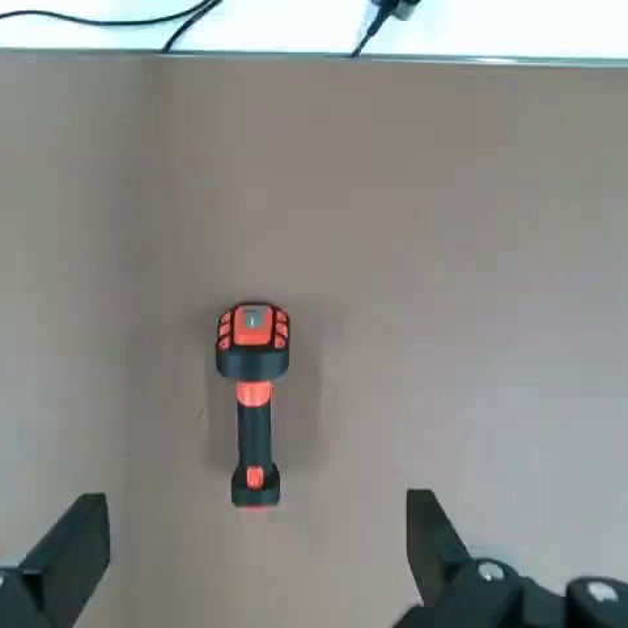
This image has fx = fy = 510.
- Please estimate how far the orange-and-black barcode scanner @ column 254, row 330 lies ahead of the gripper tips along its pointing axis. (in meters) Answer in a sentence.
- Counting only the direction the gripper points, the orange-and-black barcode scanner @ column 254, row 330 is ahead of the jaw tips by 0.318 m.
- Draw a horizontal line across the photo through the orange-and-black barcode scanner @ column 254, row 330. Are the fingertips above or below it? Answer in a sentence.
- In the photo, the fingertips are below the orange-and-black barcode scanner @ column 254, row 330.
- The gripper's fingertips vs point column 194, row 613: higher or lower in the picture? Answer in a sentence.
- The gripper's fingertips are higher in the picture.
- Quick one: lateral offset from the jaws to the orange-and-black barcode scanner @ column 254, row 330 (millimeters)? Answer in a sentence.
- Measured left/right from the fingertips, the orange-and-black barcode scanner @ column 254, row 330 sits 25 mm to the left.
